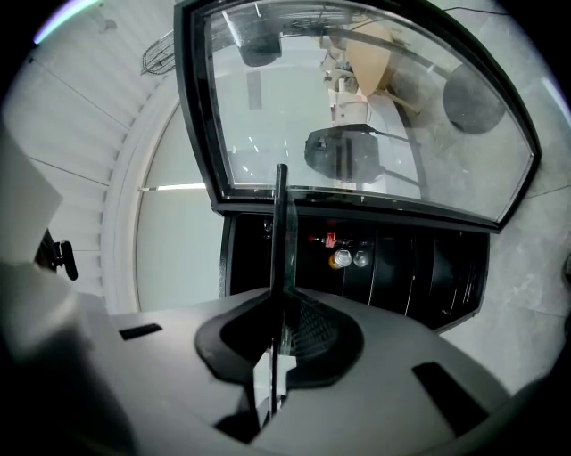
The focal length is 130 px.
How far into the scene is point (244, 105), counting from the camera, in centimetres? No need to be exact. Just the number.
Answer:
16
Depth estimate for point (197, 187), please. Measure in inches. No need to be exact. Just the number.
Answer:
40
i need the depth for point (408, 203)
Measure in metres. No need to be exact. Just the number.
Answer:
0.23
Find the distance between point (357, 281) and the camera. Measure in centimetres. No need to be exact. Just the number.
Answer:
50
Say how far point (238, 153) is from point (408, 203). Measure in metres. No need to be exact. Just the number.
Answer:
0.35
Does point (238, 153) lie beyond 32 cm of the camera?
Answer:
no
